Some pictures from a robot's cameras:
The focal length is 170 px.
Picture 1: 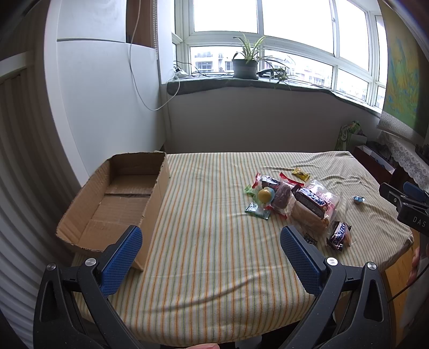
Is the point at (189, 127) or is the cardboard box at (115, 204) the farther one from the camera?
The point at (189, 127)

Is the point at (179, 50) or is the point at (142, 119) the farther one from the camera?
The point at (179, 50)

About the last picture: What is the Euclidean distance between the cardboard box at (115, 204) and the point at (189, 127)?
Roughly 24.9 in

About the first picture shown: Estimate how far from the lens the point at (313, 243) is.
Roughly 8.9 in

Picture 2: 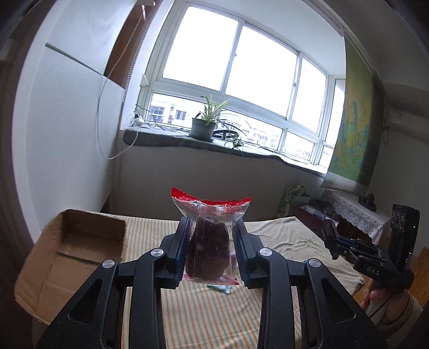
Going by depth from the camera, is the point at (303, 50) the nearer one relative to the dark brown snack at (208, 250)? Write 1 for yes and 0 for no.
0

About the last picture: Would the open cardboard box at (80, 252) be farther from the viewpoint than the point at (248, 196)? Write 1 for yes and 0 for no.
0

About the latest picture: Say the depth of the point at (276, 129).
Roughly 71.2 in

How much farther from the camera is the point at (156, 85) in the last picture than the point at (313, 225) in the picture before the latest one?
40.6 in

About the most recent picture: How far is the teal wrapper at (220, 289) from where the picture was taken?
Roughly 10.5 in

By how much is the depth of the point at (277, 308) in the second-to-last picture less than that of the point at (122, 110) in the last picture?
19.7 in

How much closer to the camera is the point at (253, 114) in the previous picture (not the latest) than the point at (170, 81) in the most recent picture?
20.0 in

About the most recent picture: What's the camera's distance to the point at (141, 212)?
Roughly 33.4 in

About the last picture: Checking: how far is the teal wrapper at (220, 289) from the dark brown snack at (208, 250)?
Roughly 9.6 in

